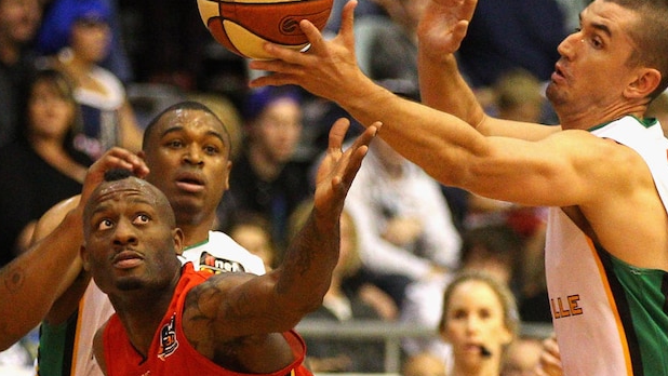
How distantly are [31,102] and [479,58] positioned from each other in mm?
6548

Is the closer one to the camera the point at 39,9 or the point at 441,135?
the point at 441,135

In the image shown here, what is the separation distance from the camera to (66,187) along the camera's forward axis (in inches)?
647

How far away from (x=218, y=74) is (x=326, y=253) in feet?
46.3

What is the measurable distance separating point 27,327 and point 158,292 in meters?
0.99

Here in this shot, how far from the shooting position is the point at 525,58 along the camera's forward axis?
22559 millimetres

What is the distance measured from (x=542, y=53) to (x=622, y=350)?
48.5 ft

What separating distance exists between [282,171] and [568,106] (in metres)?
10.3

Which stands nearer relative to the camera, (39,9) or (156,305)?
(156,305)

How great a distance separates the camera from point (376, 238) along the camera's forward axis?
60.2 feet

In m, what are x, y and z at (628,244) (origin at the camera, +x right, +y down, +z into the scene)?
(0.90, 0.17, 8.20)

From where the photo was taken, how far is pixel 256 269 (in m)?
10.0

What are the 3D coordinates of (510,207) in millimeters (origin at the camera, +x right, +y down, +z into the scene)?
(1290, 146, 19559)

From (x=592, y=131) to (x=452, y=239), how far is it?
10677 millimetres

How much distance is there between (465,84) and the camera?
963cm

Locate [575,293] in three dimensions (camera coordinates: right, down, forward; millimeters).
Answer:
(759, 331, 8419)

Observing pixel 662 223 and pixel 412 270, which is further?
pixel 412 270

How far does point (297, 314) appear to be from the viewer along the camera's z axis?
24.6 ft

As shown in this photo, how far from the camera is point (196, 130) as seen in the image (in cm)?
999

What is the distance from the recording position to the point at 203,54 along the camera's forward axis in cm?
2119

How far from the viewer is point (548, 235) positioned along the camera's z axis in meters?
8.76

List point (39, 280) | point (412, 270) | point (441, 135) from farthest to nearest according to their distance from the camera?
1. point (412, 270)
2. point (39, 280)
3. point (441, 135)

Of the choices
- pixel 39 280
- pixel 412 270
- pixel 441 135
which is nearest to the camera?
pixel 441 135
